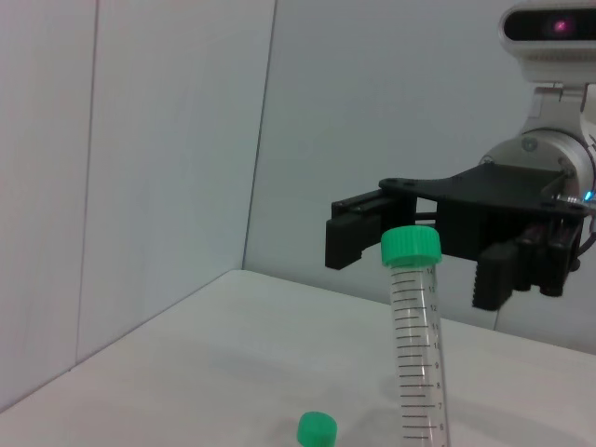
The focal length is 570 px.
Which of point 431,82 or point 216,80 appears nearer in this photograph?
point 216,80

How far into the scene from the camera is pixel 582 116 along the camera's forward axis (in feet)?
1.006

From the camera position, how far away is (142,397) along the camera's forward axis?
50.6 centimetres

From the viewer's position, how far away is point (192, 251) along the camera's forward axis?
0.725 m

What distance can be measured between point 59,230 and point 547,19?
15.19 inches

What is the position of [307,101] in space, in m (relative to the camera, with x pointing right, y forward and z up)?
(0.023, 0.825, 0.182)

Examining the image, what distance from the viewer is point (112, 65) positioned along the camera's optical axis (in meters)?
0.489

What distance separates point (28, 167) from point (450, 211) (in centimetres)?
31.5

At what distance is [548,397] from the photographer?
63.2 centimetres

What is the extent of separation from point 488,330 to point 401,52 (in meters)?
0.404

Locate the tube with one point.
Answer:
[416, 354]

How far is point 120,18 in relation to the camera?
0.486 metres

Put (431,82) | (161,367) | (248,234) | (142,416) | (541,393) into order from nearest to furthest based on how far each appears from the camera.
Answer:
1. (142,416)
2. (161,367)
3. (541,393)
4. (431,82)
5. (248,234)

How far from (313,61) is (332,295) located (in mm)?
341

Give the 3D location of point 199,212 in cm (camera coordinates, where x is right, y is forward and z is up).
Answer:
(-11.7, 71.6, 1.7)

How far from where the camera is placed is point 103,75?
0.483 metres

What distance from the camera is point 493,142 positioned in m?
0.765

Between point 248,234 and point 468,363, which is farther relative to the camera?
point 248,234
